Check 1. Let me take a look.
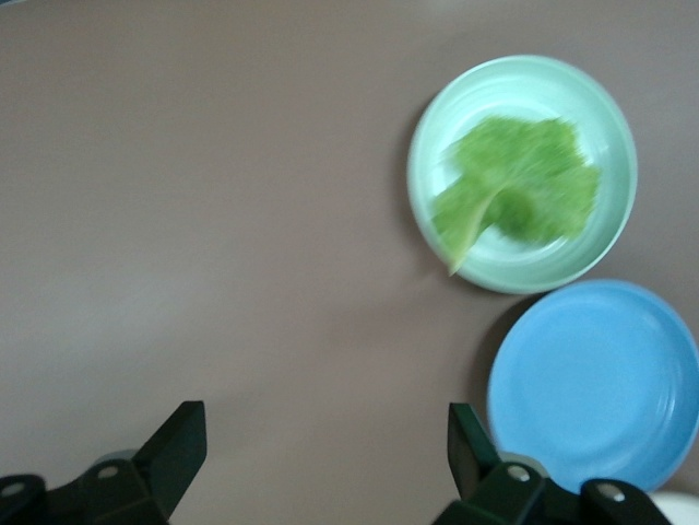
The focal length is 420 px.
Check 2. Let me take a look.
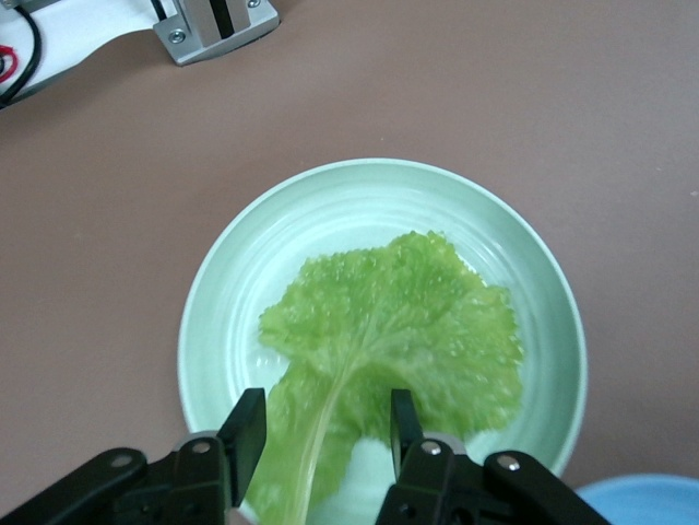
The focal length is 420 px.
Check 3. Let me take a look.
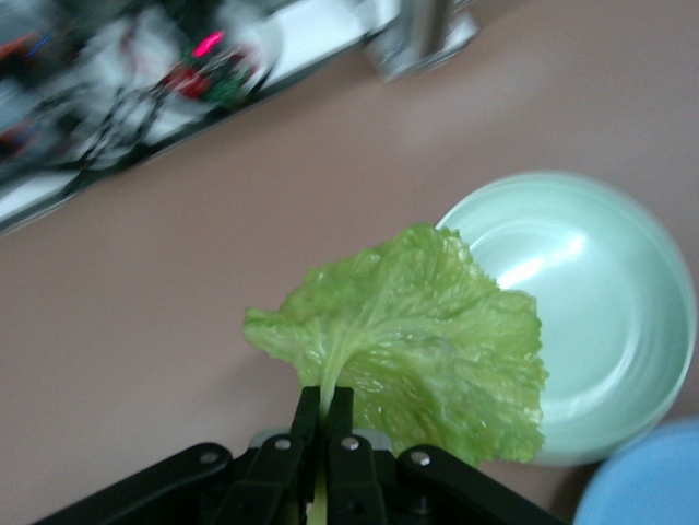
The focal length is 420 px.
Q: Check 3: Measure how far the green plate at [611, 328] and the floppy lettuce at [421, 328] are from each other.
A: 0.207 metres
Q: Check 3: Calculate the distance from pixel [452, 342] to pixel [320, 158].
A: 0.228 metres
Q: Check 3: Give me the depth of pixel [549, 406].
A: 0.296 metres
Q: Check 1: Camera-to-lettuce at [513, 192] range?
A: 0.358 metres
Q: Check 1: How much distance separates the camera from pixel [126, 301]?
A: 0.351 metres
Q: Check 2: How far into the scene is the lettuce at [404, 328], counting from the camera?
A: 0.200 metres
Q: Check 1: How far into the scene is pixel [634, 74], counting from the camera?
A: 0.388 metres
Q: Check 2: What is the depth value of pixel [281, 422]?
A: 0.189 metres
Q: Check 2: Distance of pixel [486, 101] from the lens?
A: 0.281 metres
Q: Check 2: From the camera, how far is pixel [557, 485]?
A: 0.102 metres
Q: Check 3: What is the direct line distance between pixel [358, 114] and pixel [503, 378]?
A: 0.260 metres
